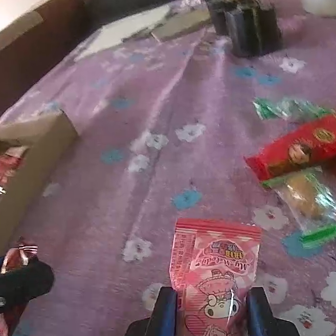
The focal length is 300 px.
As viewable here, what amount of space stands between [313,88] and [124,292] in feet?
0.748

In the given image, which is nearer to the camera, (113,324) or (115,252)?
(113,324)

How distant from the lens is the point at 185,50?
16.17 inches

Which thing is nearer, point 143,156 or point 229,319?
point 229,319

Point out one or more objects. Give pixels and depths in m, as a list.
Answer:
- pink cartoon-printed snack packet (214, 297): 0.110 m

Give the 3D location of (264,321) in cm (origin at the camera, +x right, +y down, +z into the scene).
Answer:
(3.1, 5.0, 8.5)

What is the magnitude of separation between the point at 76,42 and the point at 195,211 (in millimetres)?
1813

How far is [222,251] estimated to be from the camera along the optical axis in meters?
0.126

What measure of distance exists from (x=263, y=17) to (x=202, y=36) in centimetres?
15.9

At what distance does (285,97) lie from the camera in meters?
0.249

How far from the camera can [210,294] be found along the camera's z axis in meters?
0.112

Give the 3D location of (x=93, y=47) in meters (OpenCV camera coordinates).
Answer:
(-0.174, -0.277, 0.641)

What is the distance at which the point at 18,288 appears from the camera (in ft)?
0.446

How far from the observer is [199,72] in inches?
13.01

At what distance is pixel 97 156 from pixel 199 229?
0.183 metres

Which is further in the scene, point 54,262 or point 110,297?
point 54,262

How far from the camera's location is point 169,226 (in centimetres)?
19.7

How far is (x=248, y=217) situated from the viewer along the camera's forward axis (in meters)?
0.178
